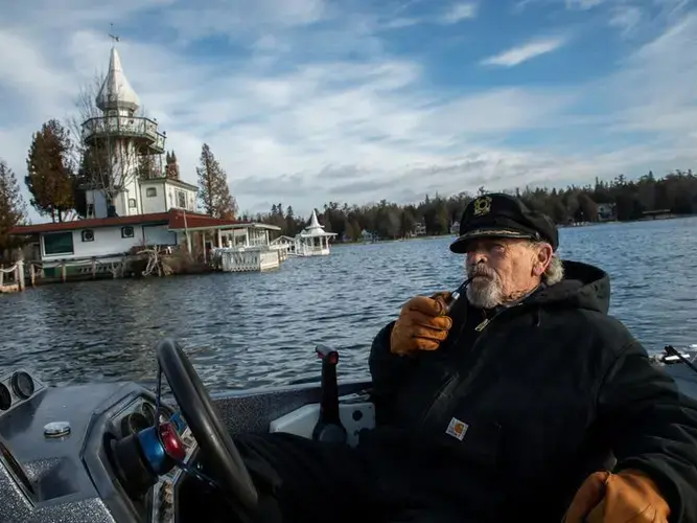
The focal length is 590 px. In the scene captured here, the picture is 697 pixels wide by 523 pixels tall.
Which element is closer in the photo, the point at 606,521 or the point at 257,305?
the point at 606,521

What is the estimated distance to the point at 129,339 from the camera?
13.9m

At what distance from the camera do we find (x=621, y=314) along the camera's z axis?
13.5m

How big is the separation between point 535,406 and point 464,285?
847mm

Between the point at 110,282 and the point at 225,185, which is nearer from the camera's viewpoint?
the point at 110,282

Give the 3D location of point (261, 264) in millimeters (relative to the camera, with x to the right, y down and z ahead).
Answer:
(-6076, 186, 40932)

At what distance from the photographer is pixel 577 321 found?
2.53 metres

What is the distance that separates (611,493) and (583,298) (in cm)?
99

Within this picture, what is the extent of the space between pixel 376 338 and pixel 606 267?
24.1 metres

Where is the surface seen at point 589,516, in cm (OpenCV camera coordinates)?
(76, 80, 186)

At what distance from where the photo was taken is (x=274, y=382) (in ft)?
28.9

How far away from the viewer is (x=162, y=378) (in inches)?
79.1

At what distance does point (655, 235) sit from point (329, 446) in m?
59.3

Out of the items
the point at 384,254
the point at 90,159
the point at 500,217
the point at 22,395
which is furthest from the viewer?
the point at 384,254

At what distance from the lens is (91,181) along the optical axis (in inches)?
1967

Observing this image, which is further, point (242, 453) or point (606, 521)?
point (242, 453)

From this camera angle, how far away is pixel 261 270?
40.9 m

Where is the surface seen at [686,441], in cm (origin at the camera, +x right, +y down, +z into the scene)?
(115, 61, 201)

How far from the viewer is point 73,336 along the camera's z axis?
1486 centimetres

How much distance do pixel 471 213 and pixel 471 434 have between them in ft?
3.92

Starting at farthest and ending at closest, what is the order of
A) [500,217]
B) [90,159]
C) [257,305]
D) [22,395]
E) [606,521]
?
[90,159] → [257,305] → [500,217] → [22,395] → [606,521]

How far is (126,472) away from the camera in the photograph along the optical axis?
1.89m

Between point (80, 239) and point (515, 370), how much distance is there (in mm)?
45873
